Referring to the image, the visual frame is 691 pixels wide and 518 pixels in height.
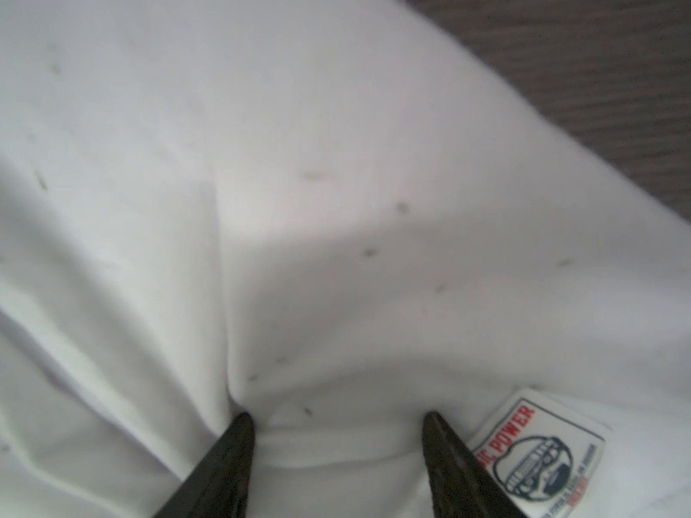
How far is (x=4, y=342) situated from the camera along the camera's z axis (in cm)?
8.2

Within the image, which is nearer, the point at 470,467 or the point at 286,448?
the point at 470,467

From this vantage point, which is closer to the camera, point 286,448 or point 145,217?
point 145,217

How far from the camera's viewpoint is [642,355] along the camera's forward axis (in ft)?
0.269

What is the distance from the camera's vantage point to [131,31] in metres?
0.062

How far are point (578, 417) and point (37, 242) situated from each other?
0.160m

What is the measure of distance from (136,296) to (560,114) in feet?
0.376

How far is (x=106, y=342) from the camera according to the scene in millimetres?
82

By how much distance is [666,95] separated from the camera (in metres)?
0.064

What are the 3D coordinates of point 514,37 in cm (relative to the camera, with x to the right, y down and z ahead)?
(3.6, -4.4, 6.2)

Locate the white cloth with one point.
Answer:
(347, 180)

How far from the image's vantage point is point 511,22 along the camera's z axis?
61 mm

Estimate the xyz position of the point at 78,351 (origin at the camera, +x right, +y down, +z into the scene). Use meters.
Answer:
(-0.074, 0.024, 0.081)

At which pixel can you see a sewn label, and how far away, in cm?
(540, 453), 9.1 cm

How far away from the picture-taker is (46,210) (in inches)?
2.84

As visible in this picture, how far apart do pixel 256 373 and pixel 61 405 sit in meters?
0.062

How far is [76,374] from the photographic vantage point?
83 mm
